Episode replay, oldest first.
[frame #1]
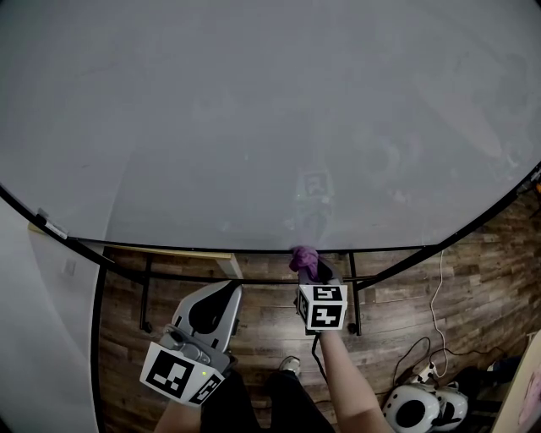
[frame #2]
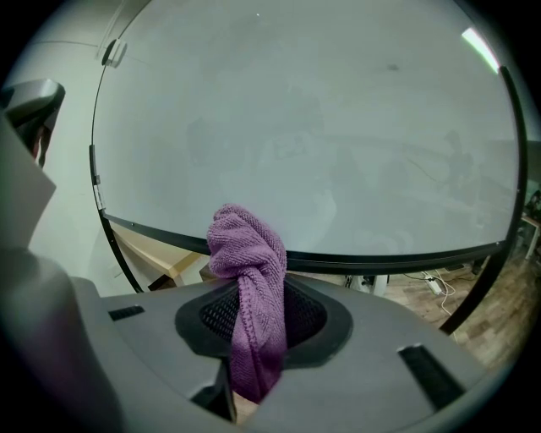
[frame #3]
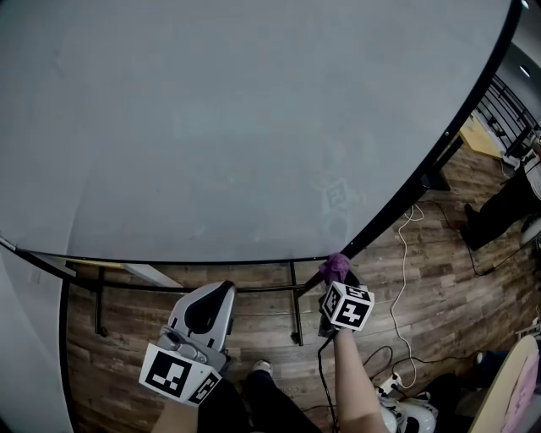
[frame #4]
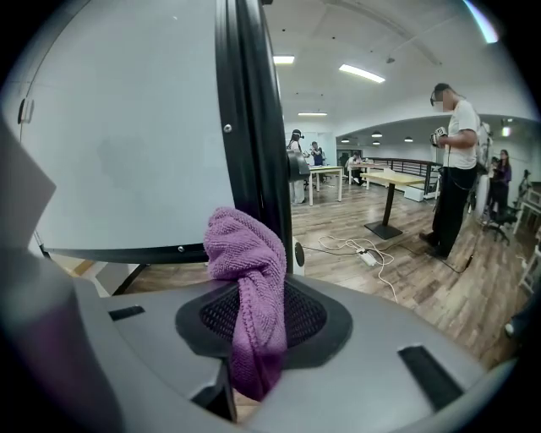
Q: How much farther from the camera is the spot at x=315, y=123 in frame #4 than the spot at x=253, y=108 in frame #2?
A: 3765 millimetres
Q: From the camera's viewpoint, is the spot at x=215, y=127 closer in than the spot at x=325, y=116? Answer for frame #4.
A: yes
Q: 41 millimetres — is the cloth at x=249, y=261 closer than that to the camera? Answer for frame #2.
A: no
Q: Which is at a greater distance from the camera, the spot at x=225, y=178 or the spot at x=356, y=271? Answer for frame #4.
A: the spot at x=356, y=271
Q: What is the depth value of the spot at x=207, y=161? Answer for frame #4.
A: ~95 millimetres
